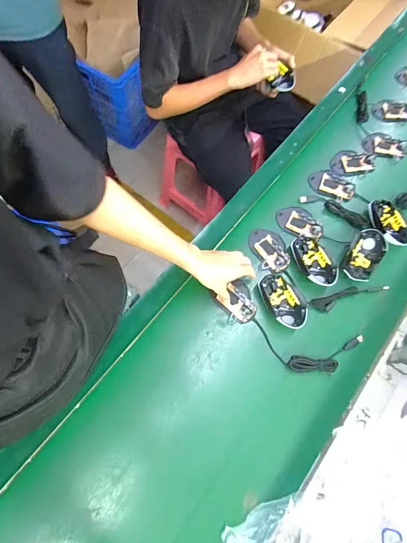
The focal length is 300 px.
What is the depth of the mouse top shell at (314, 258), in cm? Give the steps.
Opposite edges: (295, 237), (332, 286)
True span ≈ 13.1 cm
Apparent span = √((332 - 295)² + (286 - 237)²) = 61 px
Distance from the camera = focal length · true span / apparent span = 300 · 13.1 / 61 = 64.4 cm
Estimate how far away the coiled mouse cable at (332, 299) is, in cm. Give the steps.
Opposite edges: (315, 310), (387, 286)
True span ≈ 16.1 cm
Apparent span = √((387 - 315)² + (310 - 286)²) = 76 px
Distance from the camera = focal length · true span / apparent span = 300 · 16.1 / 76 = 63.6 cm
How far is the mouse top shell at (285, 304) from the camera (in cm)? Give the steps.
Opposite edges: (264, 276), (304, 325)
True span ≈ 13.1 cm
Apparent span = √((304 - 264)² + (325 - 276)²) = 63 px
Distance from the camera = focal length · true span / apparent span = 300 · 13.1 / 63 = 62.4 cm
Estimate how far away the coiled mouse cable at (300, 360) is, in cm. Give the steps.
Opposite edges: (252, 321), (363, 339)
True span ≈ 22.4 cm
Apparent span = √((363 - 252)² + (339 - 321)²) = 112 px
Distance from the camera = focal length · true span / apparent span = 300 · 22.4 / 112 = 60.0 cm
